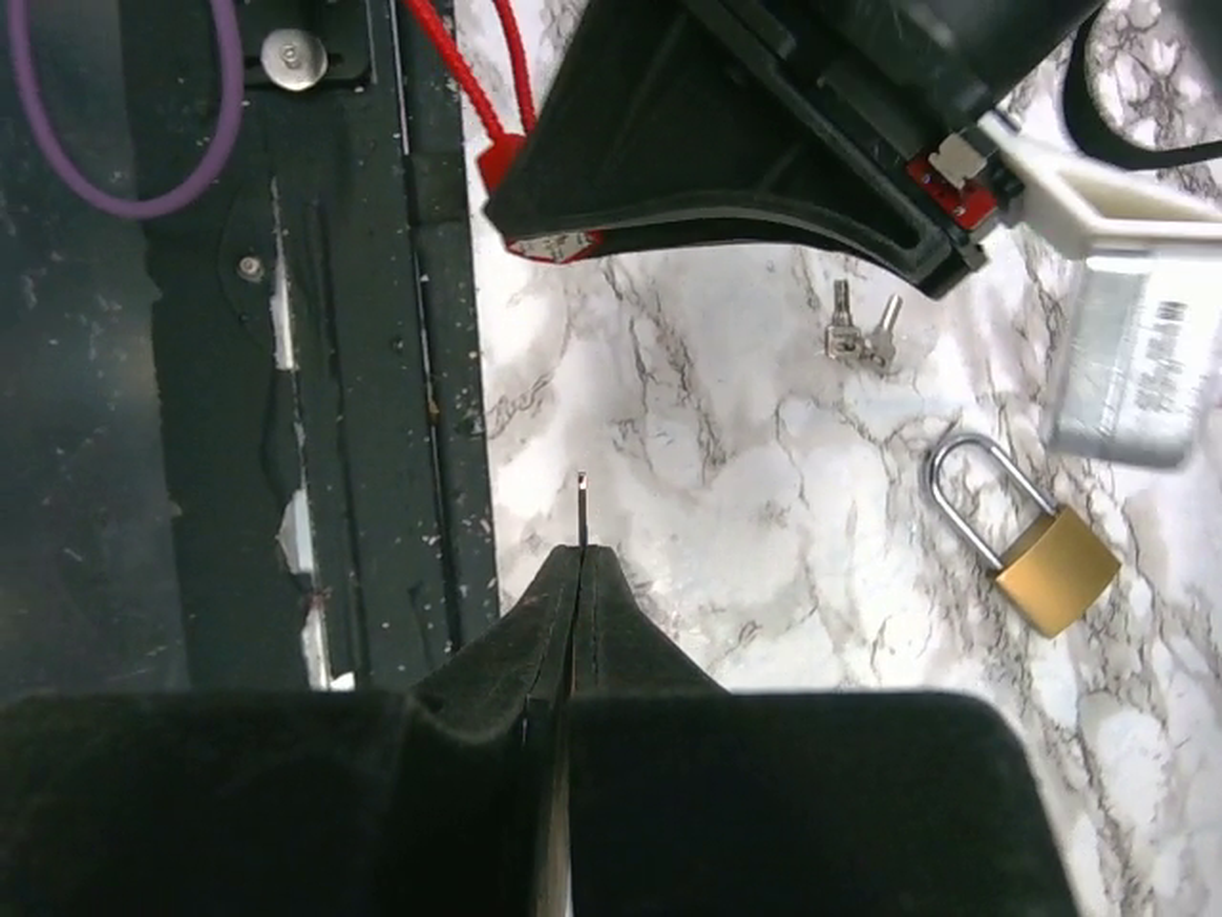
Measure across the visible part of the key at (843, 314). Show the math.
True size: about 4.0 cm
Endpoints: (843, 281), (843, 358)
Size in the image = 358 - 281 = 77 px
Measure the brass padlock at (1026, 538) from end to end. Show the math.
True size: about 11.6 cm
Endpoints: (939, 444), (1089, 607)
Size in the image = sqrt((1089 - 939)^2 + (607 - 444)^2) = 222 px
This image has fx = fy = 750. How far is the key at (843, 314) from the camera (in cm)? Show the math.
Depth = focal length * true size / size in the image = 750 * 4.0 / 77 = 39.0 cm
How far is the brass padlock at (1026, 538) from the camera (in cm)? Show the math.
Depth = focal length * true size / size in the image = 750 * 11.6 / 222 = 39.2 cm
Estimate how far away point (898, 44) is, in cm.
14.6
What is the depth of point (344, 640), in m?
0.359
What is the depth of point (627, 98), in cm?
18.2
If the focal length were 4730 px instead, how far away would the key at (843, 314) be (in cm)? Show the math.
Depth = focal length * true size / size in the image = 4730 * 4.0 / 77 = 245.7 cm
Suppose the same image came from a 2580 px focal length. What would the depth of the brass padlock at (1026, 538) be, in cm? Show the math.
Depth = focal length * true size / size in the image = 2580 * 11.6 / 222 = 134.8 cm
